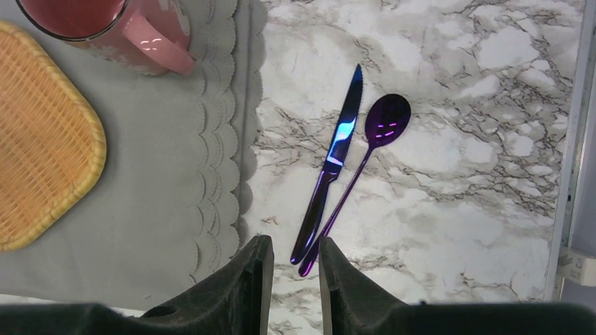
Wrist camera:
If a hand at the photo's centre retreats from the handle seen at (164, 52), does it go left or right? Answer: right
If the image gets a direction arrow showing which way the handle must move to reach the gripper, does it point left or right? Answer: right
